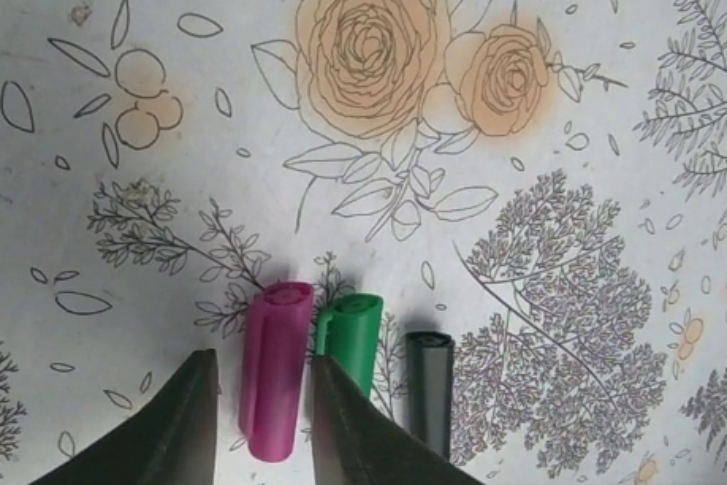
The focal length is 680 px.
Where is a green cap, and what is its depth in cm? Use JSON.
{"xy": [350, 316], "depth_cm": 15.5}
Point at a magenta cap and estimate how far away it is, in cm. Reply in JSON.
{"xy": [281, 308], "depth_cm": 14.6}
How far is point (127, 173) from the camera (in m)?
0.13
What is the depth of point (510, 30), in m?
0.16
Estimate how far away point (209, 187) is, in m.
0.14
